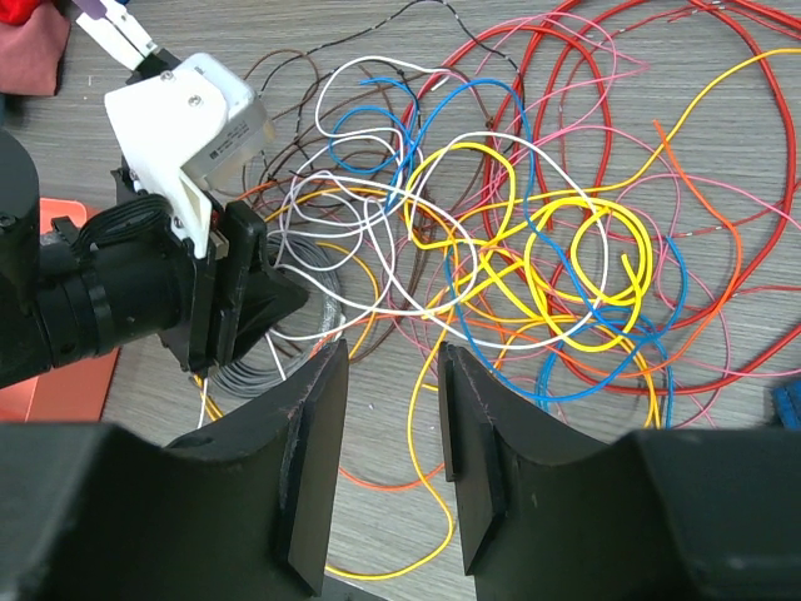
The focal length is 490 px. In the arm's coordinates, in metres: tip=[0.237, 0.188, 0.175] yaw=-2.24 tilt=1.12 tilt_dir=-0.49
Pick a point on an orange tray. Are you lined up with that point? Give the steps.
Orange tray: at (70, 393)
Spot straight below the gripper: (487, 382)
Offset right in the picture ≈ -0.299 m
Offset up in the picture ≈ -0.008 m
Picture right, in the arm's axes = (cos(yaw), sin(yaw)) = (cos(-2.24), sin(-2.24)) = (-0.620, -0.784)
Picture up, in the arm's axes = (-sin(yaw), cos(yaw)) = (0.784, -0.620)
Move = offset right × picture right + offset up × picture up = -0.299 × (-0.620, -0.784) + (-0.008) × (0.784, -0.620) = (0.179, 0.239) m
New position = tip + move = (0.237, 0.188) + (0.179, 0.239) = (0.416, 0.427) m
Distance to move = √(0.179² + 0.239²) = 0.299 m
Lined up (within 0.02 m)? 0.299 ≥ 0.02, so no
